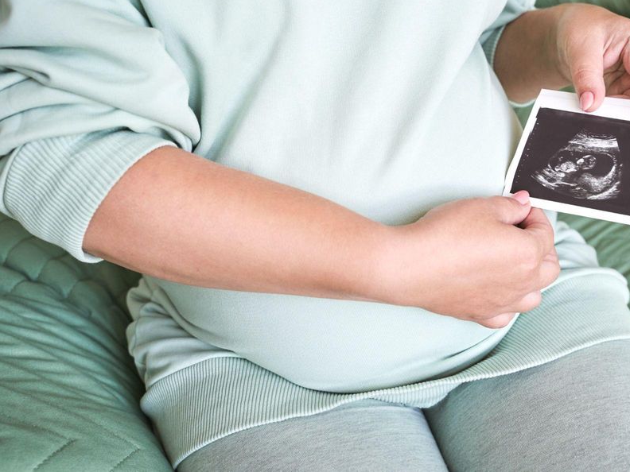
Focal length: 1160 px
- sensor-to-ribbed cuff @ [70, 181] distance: 70.2 cm
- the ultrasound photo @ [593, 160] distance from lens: 83.5 cm
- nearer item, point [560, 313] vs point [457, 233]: Point [457, 233]
